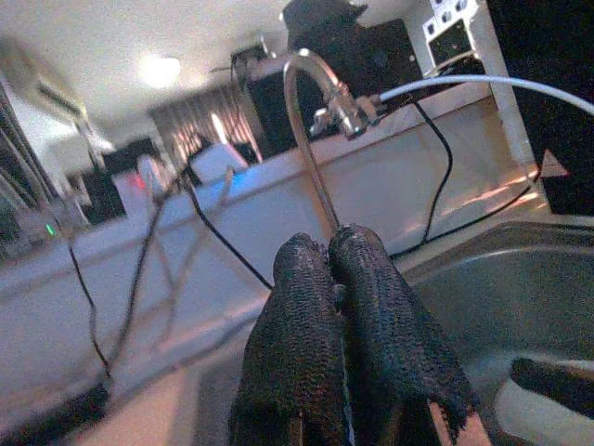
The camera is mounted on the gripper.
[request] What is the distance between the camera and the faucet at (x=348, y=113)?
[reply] ~36.9 cm
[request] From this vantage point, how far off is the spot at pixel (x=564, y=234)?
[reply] ~49.3 cm
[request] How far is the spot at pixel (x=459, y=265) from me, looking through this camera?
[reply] ~54.6 cm
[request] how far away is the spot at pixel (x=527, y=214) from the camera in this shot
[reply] ~59.3 cm
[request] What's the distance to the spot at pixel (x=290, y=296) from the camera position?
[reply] ~7.0 cm
